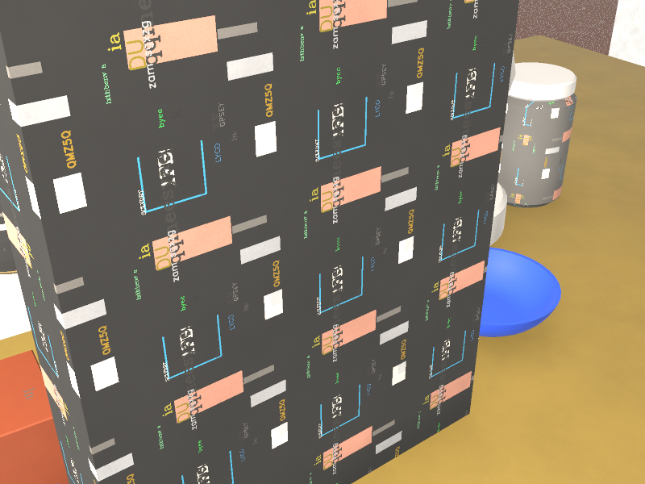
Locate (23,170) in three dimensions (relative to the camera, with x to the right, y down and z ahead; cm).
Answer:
(-9.7, -2.3, 24.8)

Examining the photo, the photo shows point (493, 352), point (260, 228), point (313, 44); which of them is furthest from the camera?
point (493, 352)

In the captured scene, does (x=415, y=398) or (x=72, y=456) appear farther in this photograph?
(x=415, y=398)

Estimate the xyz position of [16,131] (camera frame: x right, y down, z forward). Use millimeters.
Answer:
(-96, -35, 239)

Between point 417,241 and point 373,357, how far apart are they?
65mm

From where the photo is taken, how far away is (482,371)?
0.506 meters

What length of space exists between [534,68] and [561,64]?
44.1cm

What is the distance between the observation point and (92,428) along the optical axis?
0.297m

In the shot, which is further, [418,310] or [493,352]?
[493,352]

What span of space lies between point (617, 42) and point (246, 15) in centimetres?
349.1

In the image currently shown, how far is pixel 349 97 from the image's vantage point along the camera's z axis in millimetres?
307

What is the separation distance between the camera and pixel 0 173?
0.280 m

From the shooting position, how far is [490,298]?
57.2cm

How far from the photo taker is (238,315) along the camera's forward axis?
0.319m

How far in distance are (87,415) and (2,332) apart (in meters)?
0.287

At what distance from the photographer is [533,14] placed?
4.820 meters

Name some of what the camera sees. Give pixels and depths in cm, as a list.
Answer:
- jar (537, 134): 66.6 cm

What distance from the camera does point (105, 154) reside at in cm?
25.3
